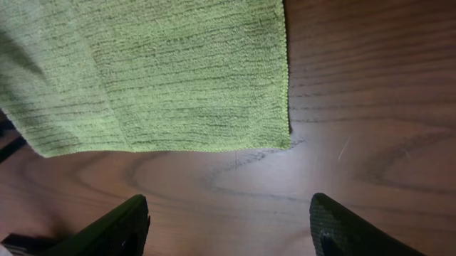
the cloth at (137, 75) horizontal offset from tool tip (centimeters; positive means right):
-7.2
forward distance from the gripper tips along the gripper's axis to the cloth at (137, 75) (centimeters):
11.4
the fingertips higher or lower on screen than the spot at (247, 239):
higher
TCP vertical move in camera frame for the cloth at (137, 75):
up
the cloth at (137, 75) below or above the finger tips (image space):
above
